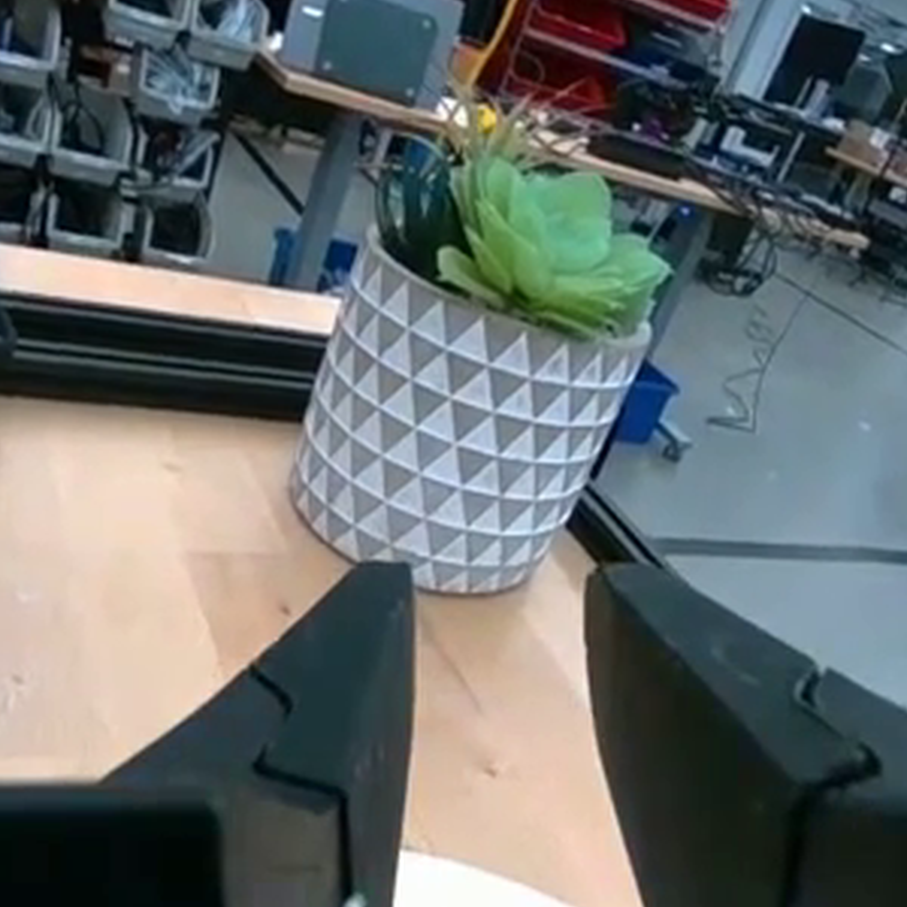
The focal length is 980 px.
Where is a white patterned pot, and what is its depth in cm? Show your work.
Pixel: (464, 409)
Opposite edges: (319, 382), (587, 478)
Span in pixels = √((587 - 319)² + (478 - 382)²) = 285 px
True span ≈ 11.9 cm
Depth = focal length · true span / span in pixels = 980 · 11.9 / 285 = 40.9 cm
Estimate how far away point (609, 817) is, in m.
0.331
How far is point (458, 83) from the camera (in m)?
2.154
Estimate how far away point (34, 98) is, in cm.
191.2
